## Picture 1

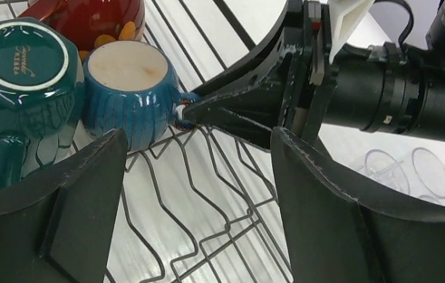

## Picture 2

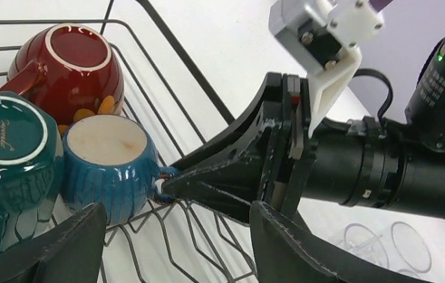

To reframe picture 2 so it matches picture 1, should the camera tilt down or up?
down
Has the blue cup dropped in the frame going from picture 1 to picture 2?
yes
